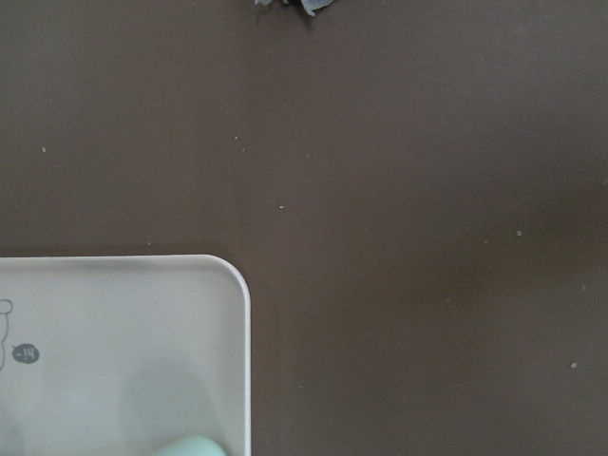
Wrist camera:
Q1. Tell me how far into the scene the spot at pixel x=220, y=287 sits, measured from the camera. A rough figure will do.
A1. 12 in

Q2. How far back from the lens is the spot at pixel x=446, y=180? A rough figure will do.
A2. 11 in

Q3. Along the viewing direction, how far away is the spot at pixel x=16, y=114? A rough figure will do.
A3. 15 in

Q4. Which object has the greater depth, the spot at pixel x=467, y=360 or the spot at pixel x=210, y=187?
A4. the spot at pixel x=210, y=187

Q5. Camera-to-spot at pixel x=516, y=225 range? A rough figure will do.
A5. 10 in

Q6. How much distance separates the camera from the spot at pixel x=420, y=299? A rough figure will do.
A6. 11 in

